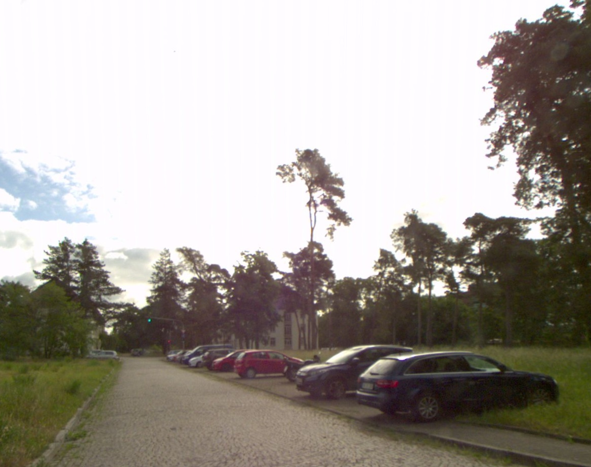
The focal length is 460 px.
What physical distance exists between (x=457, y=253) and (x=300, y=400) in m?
57.4

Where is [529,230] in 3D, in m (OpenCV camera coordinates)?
(30.29, 0.15, 64.51)

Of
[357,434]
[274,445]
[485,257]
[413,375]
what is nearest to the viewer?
[274,445]

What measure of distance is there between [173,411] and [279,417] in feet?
9.88

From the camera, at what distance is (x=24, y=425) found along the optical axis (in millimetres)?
6807

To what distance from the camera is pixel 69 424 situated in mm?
9303

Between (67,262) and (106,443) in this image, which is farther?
(67,262)

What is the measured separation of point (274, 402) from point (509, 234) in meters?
62.8

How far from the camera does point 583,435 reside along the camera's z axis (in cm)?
709

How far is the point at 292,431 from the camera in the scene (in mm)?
8662

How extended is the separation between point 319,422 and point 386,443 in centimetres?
247

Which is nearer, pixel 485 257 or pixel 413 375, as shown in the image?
pixel 413 375

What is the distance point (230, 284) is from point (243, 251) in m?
13.5

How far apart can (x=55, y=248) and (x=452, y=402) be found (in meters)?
80.9

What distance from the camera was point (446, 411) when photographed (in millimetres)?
9136

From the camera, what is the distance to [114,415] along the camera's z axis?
1083 cm

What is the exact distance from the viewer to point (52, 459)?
21.0 feet

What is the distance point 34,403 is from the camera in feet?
29.3

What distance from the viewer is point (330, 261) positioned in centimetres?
7469

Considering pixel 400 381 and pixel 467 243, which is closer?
pixel 400 381

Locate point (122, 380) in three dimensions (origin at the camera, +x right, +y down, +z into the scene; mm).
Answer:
(-9286, 7655, 22960)

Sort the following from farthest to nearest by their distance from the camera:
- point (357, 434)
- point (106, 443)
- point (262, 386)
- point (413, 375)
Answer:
point (262, 386) > point (413, 375) > point (357, 434) > point (106, 443)

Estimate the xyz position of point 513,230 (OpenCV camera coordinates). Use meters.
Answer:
(29.61, 0.18, 67.42)
